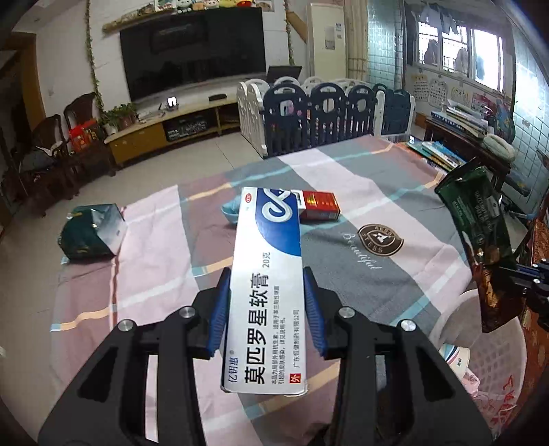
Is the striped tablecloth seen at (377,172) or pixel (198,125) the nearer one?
striped tablecloth seen at (377,172)
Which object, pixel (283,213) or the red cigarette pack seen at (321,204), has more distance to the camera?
red cigarette pack seen at (321,204)
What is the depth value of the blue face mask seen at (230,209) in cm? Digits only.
34.5
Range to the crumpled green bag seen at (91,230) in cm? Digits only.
28.7
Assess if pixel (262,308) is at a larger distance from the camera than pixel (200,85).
No.
